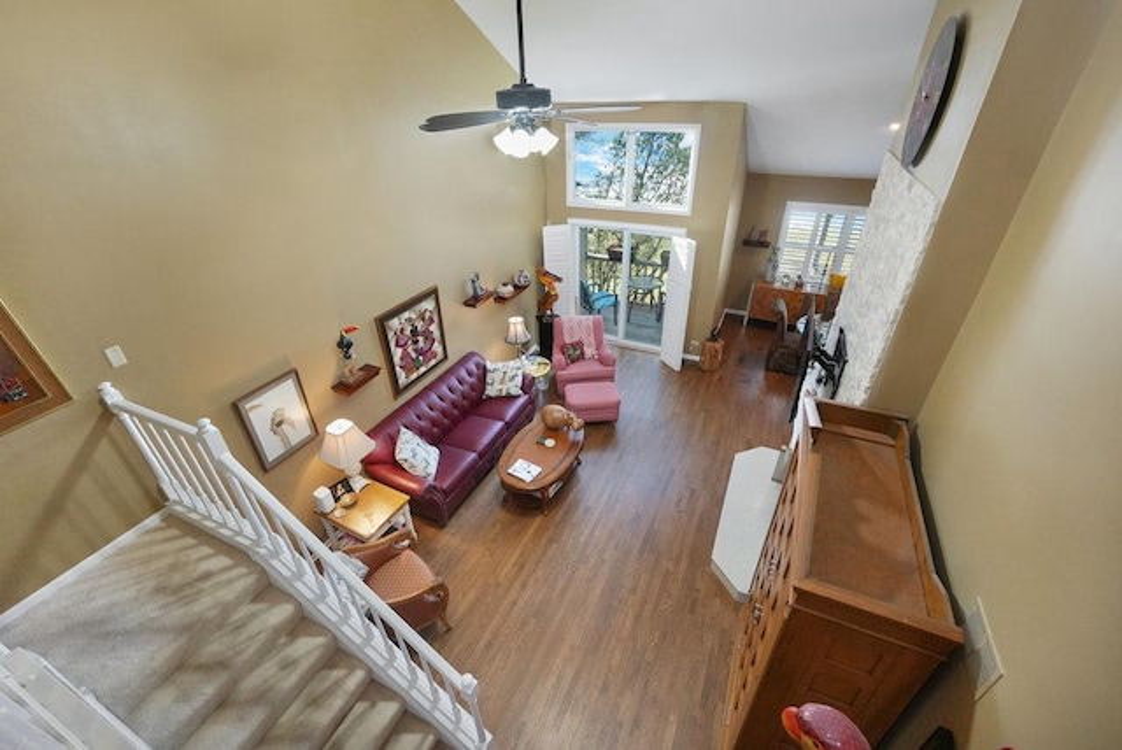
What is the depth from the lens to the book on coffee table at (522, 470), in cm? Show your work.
Edge pixels: (511, 464), (536, 476)
Physical size across the view ≈ 27.0 cm
Size in pixels = √((536 − 511)² + (476 − 464)²) = 28 px
Focal length ≈ 460 px
Depth = focal length × physical size ÷ size in pixels = 460 × 27.0 ÷ 28 = 443.6 cm
